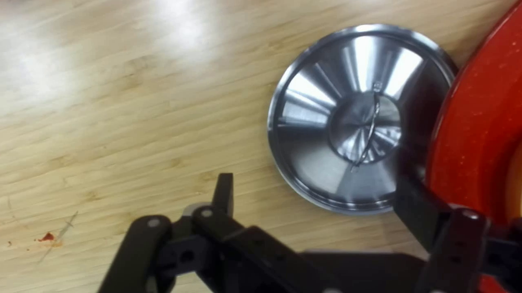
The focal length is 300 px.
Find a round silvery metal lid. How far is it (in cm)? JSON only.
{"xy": [363, 86], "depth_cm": 18.4}
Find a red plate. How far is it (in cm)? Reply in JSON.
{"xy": [477, 135], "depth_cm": 18.1}
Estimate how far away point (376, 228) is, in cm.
21.8
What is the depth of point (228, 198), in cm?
13.1
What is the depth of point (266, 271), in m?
0.080
